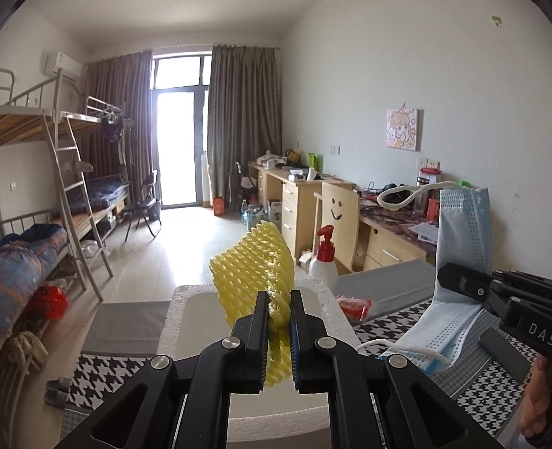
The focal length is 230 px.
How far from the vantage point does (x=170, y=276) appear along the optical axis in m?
1.816

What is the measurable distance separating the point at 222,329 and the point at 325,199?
121.2cm

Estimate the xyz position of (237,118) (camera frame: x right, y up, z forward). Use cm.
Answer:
(-61.2, 168.0, 335.9)

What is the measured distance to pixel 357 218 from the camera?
1.088m

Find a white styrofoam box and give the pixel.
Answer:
[171,325]

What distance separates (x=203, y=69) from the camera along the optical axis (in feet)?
10.020

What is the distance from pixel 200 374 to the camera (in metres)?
0.058

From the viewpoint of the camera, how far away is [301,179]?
75.94 inches

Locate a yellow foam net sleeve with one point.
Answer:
[253,265]

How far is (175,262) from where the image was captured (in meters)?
2.055

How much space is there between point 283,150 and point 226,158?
0.911m

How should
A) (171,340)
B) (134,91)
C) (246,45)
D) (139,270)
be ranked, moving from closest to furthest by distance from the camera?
(171,340), (139,270), (134,91), (246,45)

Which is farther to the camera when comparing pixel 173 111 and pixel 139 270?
pixel 173 111

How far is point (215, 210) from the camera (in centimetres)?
332.7

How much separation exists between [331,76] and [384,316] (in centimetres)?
245.8

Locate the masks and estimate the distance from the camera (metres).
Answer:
(460, 247), 0.121 metres

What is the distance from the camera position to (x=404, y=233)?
863 millimetres

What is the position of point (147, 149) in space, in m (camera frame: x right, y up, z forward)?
(-1.955, 1.174, 3.023)

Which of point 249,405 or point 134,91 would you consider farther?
point 134,91

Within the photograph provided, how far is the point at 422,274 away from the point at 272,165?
242.5 cm
